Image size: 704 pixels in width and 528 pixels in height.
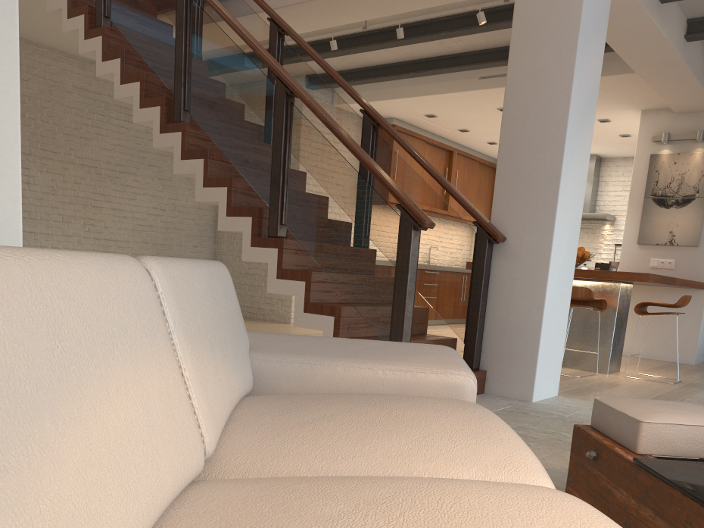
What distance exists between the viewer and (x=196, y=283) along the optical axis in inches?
57.6

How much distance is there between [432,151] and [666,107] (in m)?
3.41

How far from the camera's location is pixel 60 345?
68cm

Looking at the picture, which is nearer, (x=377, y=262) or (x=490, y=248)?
(x=377, y=262)

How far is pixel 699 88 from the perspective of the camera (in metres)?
6.82

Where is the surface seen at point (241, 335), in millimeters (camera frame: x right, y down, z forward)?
(-315, 202, 1871)

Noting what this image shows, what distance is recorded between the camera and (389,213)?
12.6 ft

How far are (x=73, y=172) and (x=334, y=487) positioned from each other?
777 cm

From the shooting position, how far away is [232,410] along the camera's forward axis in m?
1.51

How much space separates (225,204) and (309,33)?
3212mm

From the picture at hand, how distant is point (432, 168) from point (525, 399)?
1.69 meters

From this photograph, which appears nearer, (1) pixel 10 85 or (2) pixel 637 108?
(1) pixel 10 85

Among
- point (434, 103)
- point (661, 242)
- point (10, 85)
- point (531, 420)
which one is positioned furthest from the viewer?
point (434, 103)

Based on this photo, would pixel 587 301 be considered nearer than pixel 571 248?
No

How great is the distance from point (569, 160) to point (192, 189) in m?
6.11

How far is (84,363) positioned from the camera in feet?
2.39

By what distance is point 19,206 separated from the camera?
1.62 metres

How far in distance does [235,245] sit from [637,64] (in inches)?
211

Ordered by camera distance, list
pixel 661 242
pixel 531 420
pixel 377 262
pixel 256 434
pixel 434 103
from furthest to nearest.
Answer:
pixel 434 103 → pixel 661 242 → pixel 377 262 → pixel 531 420 → pixel 256 434

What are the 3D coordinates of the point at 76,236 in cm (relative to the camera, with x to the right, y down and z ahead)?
(-322, -30, 798)

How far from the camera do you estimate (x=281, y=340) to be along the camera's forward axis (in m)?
2.17

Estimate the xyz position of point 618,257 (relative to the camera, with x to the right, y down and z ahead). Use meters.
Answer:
(4.24, -0.10, 10.67)

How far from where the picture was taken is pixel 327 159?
413 cm
